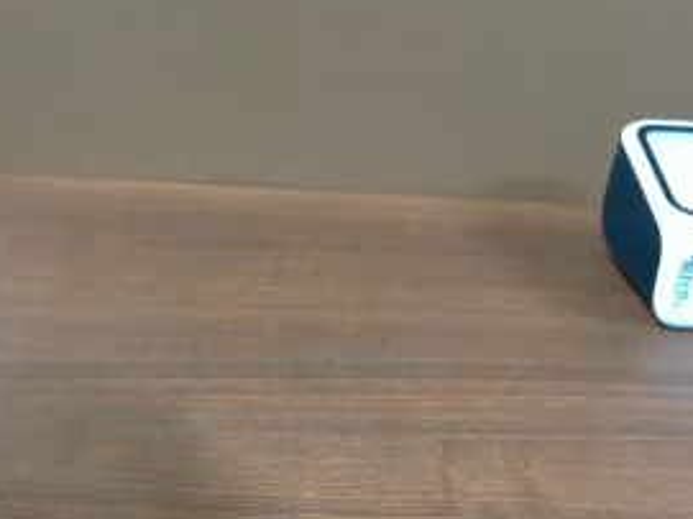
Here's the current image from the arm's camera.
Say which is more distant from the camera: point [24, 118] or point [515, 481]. point [24, 118]
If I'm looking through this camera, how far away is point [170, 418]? ~15.2 inches
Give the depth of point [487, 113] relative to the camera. ~24.4 inches
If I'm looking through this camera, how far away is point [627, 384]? ~17.4 inches
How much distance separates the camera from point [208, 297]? ~19.0 inches
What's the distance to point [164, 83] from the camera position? ~23.4 inches
